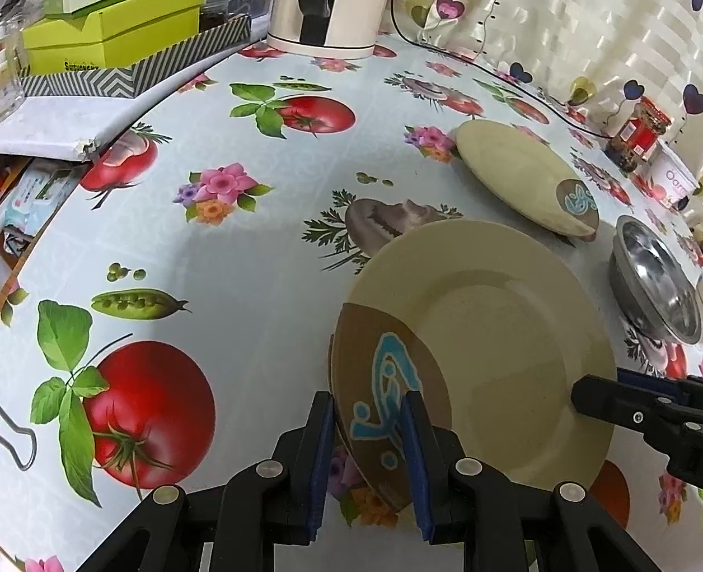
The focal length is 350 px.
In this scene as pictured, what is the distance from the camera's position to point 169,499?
0.059m

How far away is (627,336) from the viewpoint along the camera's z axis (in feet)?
0.670

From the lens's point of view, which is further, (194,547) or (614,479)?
(614,479)

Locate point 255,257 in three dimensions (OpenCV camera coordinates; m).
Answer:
(-0.050, -0.015, 0.176)

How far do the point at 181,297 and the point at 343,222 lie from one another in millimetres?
100

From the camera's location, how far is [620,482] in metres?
0.139

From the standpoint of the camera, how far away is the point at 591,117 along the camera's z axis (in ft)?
1.618

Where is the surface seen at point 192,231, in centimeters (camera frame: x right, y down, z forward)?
(-8.9, -3.2, 17.8)

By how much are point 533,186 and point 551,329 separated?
0.168 metres

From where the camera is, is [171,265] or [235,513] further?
[171,265]

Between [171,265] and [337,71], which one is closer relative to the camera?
[171,265]

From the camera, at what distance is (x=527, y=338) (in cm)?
15.2

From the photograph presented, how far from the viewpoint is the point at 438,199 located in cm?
23.1

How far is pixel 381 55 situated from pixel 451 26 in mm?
191

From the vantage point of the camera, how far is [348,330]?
4.97 inches

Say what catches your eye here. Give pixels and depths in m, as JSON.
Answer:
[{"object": "tablecloth", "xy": [233, 252], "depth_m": 0.175}]

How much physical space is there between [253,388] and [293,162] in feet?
0.501

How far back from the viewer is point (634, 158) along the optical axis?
0.393m
